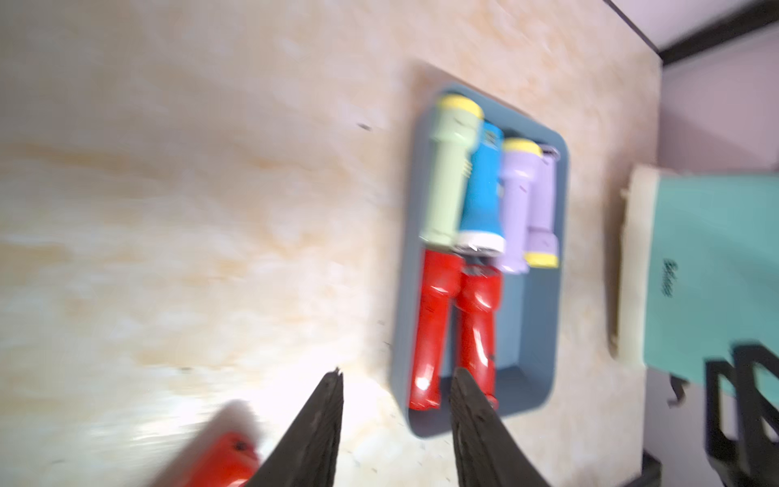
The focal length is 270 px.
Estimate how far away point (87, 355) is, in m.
0.151
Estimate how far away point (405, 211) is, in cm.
24.6
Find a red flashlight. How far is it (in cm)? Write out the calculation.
Location: (442, 271)
Edges: (426, 409), (445, 253)
Size in pixels = √((445 - 426)² + (409 - 253)²) = 157 px
Actual size ≈ 11.8 cm
Depth = focal length · actual size / size in pixels = 270 · 11.8 / 157 = 20.3 cm
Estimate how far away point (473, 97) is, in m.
0.235
